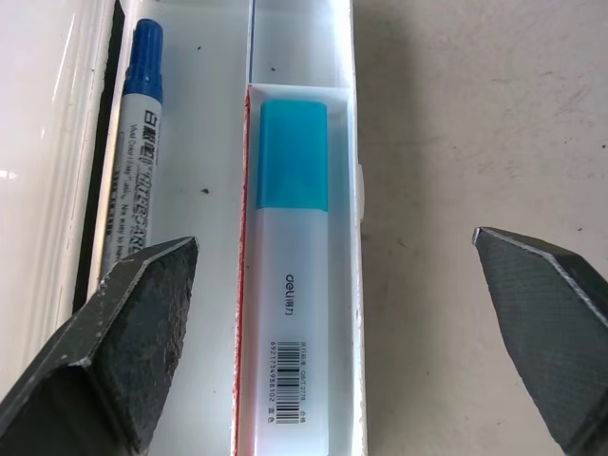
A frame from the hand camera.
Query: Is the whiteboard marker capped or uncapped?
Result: The whiteboard marker is capped.
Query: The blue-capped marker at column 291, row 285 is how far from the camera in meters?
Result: around 0.115 meters
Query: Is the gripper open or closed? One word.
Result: Open
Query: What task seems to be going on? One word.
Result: Picking
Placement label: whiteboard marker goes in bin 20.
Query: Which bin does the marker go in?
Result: The marker goes in bin 20.
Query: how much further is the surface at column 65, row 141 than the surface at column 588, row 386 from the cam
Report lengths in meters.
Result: around 0.048 meters
